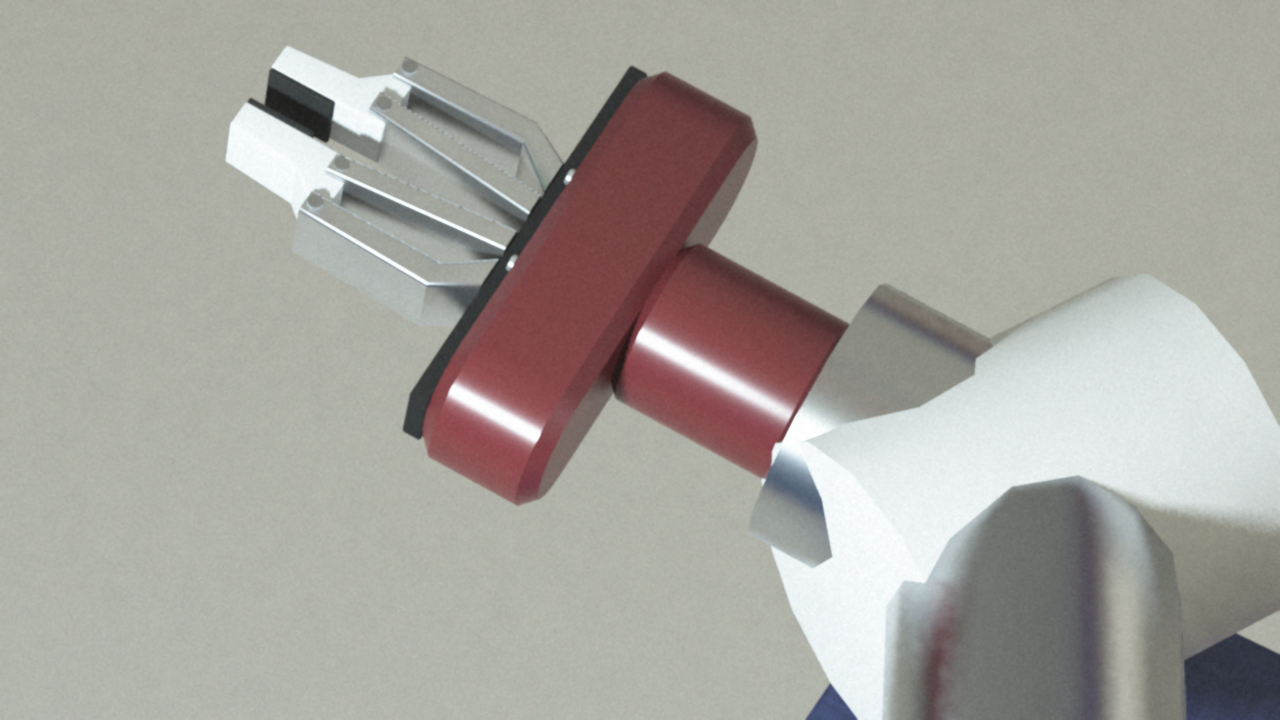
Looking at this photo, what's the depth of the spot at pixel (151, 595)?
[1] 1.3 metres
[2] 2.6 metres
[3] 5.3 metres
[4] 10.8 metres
[2] 2.6 metres
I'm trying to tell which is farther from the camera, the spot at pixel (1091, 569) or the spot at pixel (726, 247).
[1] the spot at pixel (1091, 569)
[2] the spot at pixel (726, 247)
[2] the spot at pixel (726, 247)
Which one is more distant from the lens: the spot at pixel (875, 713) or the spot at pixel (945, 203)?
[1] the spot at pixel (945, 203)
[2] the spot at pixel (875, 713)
[1] the spot at pixel (945, 203)
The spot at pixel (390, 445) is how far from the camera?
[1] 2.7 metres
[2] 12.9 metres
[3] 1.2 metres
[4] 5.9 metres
[1] 2.7 metres
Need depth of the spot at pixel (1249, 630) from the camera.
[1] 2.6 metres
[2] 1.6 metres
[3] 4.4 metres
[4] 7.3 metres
[1] 2.6 metres
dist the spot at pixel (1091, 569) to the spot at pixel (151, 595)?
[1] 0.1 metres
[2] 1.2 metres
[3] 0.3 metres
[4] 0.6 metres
[2] 1.2 metres
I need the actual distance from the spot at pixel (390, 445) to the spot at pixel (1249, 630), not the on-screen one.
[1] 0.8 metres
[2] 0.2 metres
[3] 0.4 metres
[3] 0.4 metres
